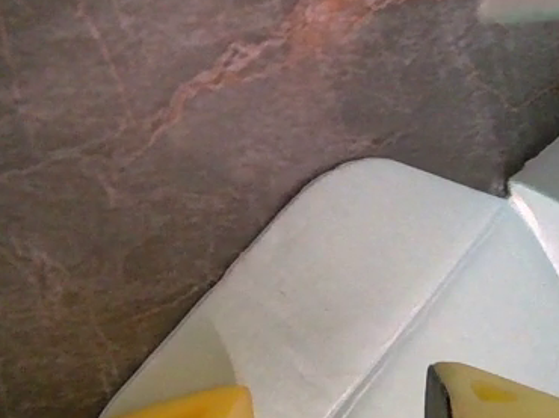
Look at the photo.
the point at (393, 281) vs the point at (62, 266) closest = The point at (62, 266).
